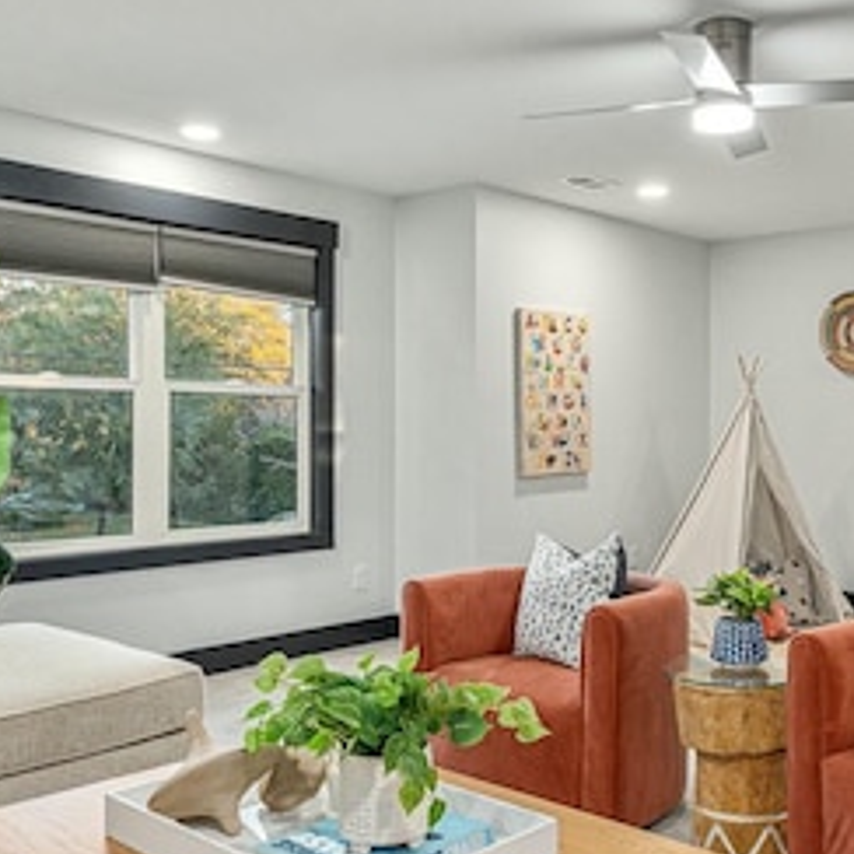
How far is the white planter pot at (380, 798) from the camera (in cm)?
182.6
